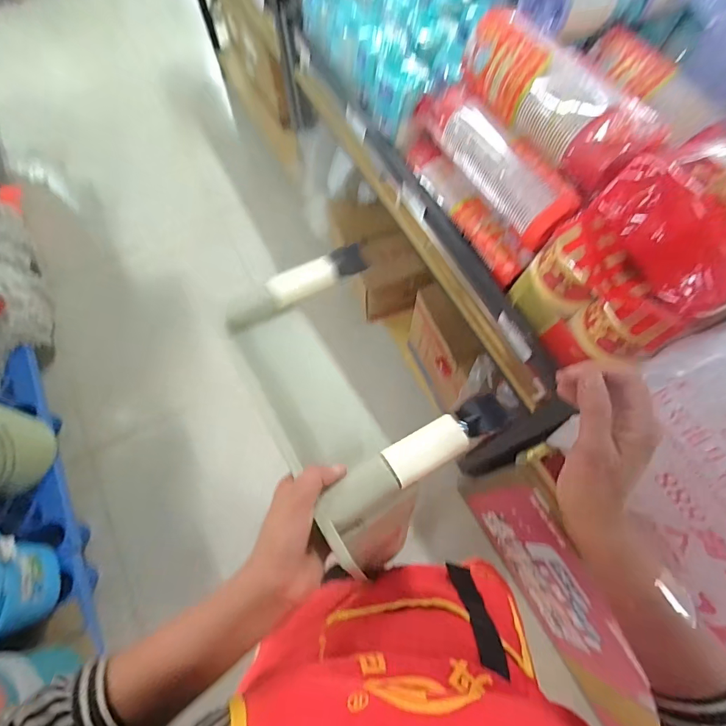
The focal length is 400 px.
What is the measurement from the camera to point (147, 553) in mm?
1525

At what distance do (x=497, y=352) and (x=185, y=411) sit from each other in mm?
1298

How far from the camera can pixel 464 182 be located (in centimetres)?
84.7

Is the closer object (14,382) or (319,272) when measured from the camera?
(319,272)

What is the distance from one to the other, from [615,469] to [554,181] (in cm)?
58.3

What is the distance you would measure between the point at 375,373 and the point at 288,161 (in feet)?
4.242

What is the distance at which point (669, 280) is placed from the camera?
1.886ft

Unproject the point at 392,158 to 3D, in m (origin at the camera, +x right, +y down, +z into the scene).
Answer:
(0.066, -0.453, 0.895)

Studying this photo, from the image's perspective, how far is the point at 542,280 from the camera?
0.678 metres

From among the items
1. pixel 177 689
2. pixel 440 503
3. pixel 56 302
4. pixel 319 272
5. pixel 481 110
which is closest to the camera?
pixel 177 689

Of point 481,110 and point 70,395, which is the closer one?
point 481,110

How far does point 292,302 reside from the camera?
45.5 cm

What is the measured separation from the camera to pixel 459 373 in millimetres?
1035

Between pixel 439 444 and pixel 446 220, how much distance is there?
612 mm

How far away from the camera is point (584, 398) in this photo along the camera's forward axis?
0.919 feet

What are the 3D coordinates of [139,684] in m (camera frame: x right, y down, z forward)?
(-0.158, 0.229, 0.283)

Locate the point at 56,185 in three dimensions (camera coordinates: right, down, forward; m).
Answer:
(-1.638, -0.949, 2.169)

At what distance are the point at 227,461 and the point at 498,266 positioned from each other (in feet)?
4.352

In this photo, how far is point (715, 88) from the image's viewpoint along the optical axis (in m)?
0.860

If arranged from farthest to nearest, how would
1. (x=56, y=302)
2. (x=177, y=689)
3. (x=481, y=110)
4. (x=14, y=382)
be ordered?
(x=56, y=302) > (x=14, y=382) > (x=481, y=110) > (x=177, y=689)

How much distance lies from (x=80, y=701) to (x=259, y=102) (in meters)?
2.378

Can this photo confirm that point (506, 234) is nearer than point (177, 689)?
No

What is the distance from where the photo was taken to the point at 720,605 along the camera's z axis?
0.472 meters
